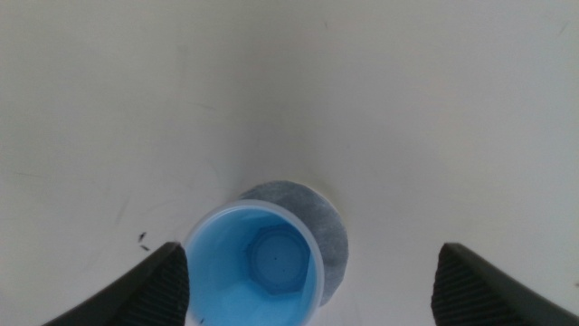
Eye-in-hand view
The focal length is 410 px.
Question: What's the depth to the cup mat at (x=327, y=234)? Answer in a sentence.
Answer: It's 10.3 inches away.

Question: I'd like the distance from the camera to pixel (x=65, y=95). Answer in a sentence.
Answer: I'd estimate 12.4 inches.

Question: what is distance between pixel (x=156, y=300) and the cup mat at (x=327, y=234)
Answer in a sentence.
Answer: My estimate is 6.9 inches.

